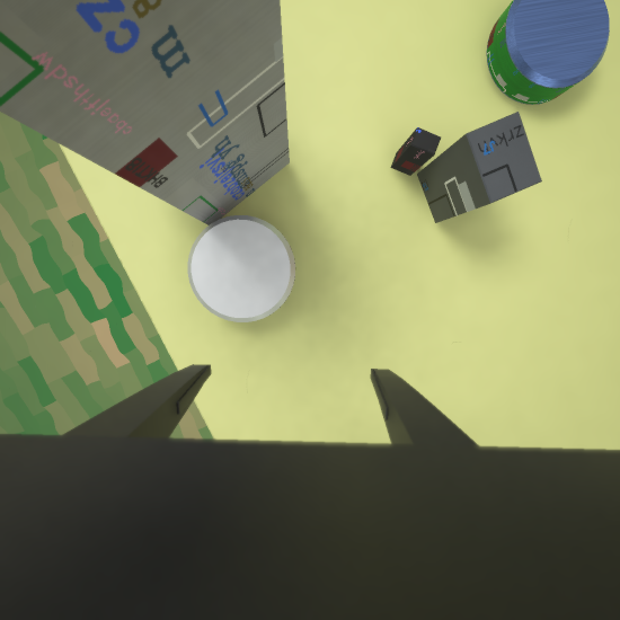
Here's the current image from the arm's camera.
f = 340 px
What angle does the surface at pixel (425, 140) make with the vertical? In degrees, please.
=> 90
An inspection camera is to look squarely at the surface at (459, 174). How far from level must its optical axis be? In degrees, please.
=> 0
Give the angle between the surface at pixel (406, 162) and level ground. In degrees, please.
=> 90
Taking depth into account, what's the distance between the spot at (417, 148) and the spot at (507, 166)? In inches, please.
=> 2.5
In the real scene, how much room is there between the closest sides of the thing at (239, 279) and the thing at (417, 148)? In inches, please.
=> 4.4
